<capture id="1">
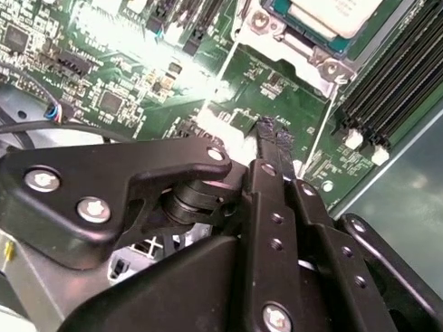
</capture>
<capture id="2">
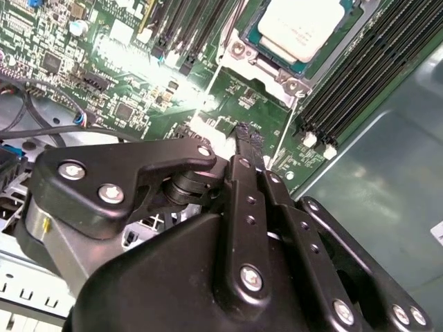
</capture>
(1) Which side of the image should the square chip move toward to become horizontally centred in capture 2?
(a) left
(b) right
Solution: (b)
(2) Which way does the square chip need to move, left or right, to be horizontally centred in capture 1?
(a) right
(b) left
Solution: (a)
